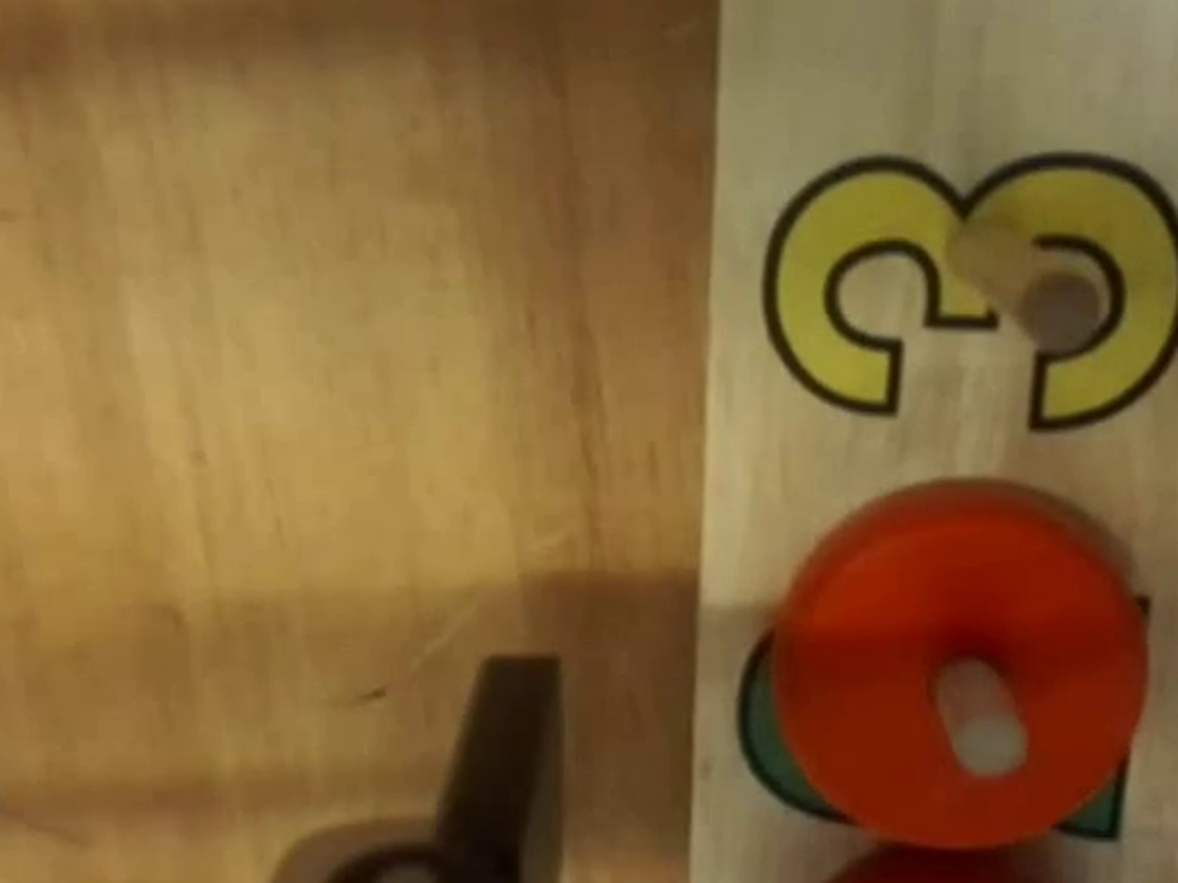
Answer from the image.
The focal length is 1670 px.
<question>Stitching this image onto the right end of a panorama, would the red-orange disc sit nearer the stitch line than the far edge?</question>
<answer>no</answer>
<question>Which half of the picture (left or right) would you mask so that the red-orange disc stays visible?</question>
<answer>left</answer>
